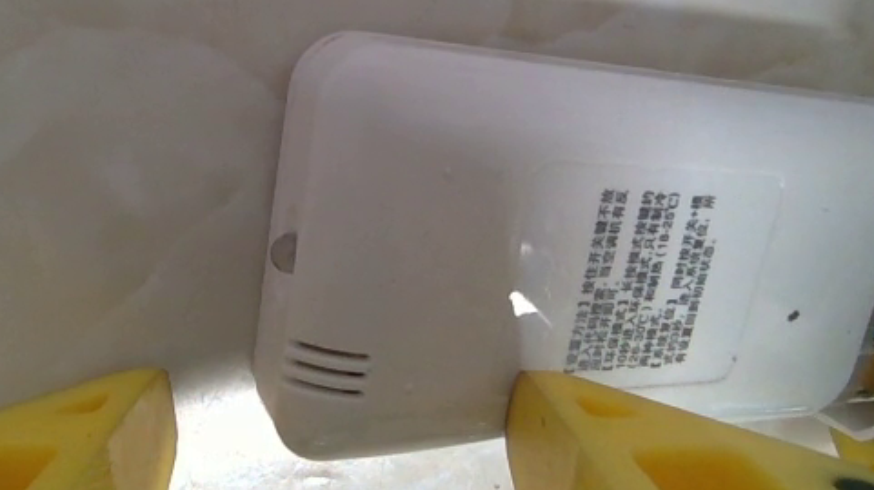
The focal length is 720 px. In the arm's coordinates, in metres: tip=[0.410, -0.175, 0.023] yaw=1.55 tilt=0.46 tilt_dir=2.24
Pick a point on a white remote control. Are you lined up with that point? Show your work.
White remote control: pixel (495, 247)
Where the gripper would land: (342, 404)
Error right in the picture ≈ 0.016 m
Error up in the picture ≈ 0.023 m
Picture right, in the arm's axes = (cos(yaw), sin(yaw)) = (cos(1.55), sin(1.55)) = (0.021, 1.000)
Picture up, in the arm's axes = (-sin(yaw), cos(yaw)) = (-1.000, 0.021)
Move = error right × picture right + error up × picture up = 0.016 × (0.021, 1.000) + 0.023 × (-1.000, 0.021) = (-0.023, 0.016) m
New position = tip + move = (0.410, -0.175) + (-0.023, 0.016) = (0.387, -0.159) m
Distance to move = √((-0.023)² + 0.016²) = 0.028 m
Lined up (within 0.02 m)? 0.028 ≥ 0.02, so no
